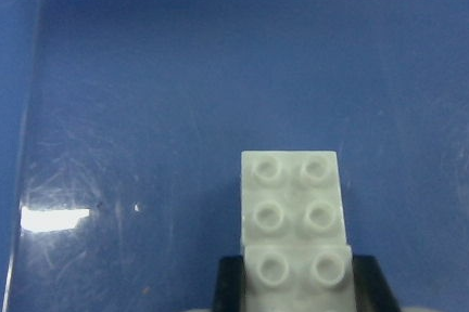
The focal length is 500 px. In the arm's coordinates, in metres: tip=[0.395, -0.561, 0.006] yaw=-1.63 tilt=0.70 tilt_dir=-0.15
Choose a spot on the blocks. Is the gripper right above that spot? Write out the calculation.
Blocks: pixel (291, 205)
Where the gripper would land: (298, 290)
Offset right in the picture ≈ -0.003 m
Offset up in the picture ≈ 0.022 m
Picture right, in the arm's axes = (cos(yaw), sin(yaw)) = (cos(-1.63), sin(-1.63)) = (-0.059, -0.998)
Picture up, in the arm's axes = (-sin(yaw), cos(yaw)) = (0.998, -0.059)
Move = offset right × picture right + offset up × picture up = -0.003 × (-0.059, -0.998) + 0.022 × (0.998, -0.059) = (0.022, 0.002) m
New position = tip + move = (0.395, -0.561) + (0.022, 0.002) = (0.417, -0.559) m
Length of the move = √(0.022² + 0.002²) = 0.022 m
Lined up (within 0.02 m)? 0.022 ≥ 0.02, so no
